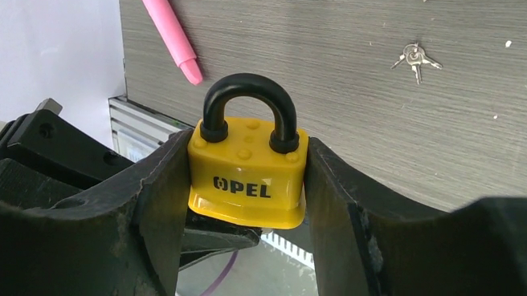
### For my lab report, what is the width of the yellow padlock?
4.4 cm

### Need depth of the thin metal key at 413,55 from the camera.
32.4 cm

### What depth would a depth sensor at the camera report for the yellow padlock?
12.4 cm

